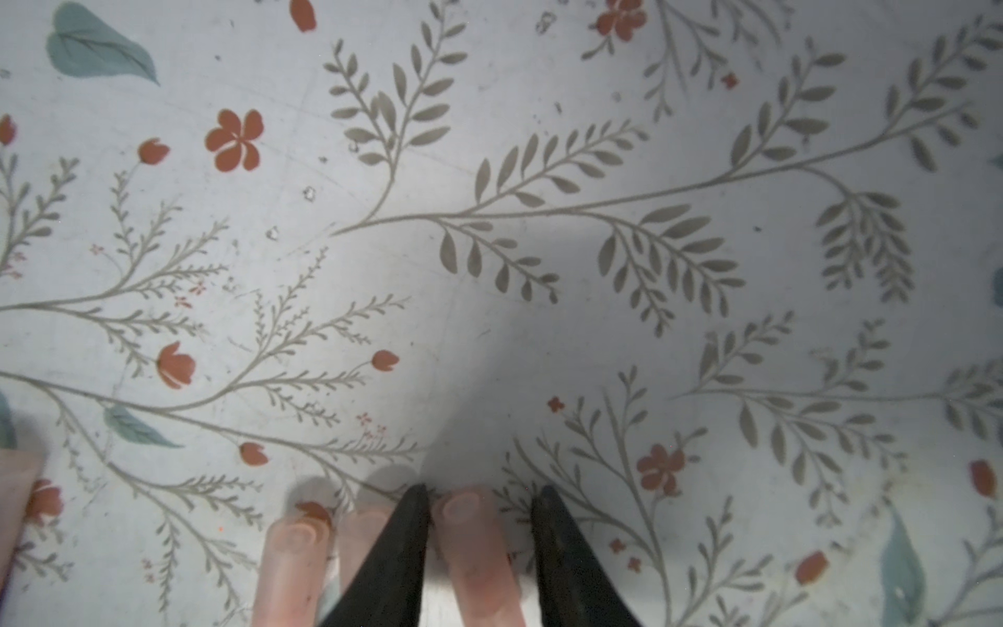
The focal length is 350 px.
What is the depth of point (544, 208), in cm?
9.4
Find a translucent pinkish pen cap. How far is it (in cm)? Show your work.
Pixel: (465, 512)
Endpoints: (449, 569), (507, 553)
Span in the image = sqrt((507 - 449)^2 + (569 - 553)^2) = 60 px
Physical span ≈ 1.6 cm
Depth = focal length * physical span / span in the image = 350 * 1.6 / 60 = 9.3 cm
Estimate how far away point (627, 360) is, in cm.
9.5
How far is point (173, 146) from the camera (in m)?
0.096
